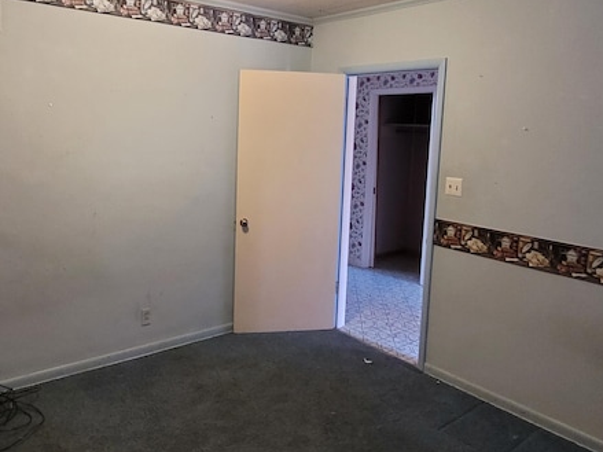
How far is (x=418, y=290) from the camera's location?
4.98m

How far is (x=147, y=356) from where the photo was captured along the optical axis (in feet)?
10.7

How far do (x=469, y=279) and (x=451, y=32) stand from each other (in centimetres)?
150

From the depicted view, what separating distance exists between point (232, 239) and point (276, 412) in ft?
4.39

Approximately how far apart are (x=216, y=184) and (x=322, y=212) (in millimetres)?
843

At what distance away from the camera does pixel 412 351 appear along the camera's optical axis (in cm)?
357

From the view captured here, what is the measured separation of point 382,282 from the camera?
5.22 meters

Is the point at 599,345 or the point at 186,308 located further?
the point at 186,308

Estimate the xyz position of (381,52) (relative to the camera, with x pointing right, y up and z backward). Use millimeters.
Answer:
(546, 1201, -3274)

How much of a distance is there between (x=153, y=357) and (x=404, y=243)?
4.10 metres

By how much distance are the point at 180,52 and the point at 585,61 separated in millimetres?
2310

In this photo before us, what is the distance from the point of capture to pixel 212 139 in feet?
10.9

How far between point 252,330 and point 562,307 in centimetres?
208

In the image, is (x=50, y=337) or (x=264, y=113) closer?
(x=50, y=337)

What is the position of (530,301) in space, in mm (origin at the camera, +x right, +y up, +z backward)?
(1234, -402, -2729)

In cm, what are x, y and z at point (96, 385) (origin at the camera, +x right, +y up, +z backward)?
(-124, -96, -286)

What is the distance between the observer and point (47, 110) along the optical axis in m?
2.57

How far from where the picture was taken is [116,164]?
290 centimetres

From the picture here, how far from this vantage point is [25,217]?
2.59 metres

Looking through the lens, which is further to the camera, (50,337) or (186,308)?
(186,308)

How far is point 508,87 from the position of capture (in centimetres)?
268
